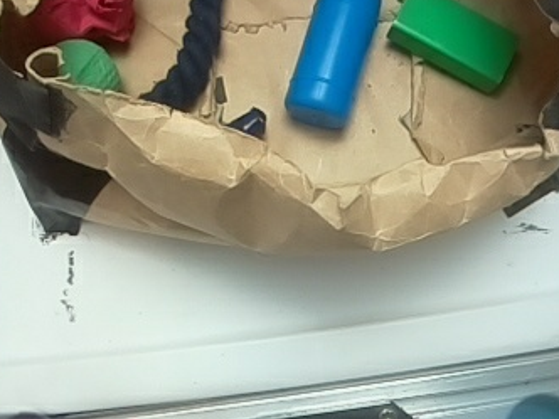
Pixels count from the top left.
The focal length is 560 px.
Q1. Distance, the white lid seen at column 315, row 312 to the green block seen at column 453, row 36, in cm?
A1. 15.3 cm

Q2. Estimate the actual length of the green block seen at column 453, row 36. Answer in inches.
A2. 2.4 in

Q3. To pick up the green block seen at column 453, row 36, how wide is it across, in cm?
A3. 3.3 cm

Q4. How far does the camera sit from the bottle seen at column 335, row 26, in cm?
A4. 26.7 cm

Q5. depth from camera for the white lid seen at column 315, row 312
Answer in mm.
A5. 279 mm

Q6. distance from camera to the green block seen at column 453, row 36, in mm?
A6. 271 mm

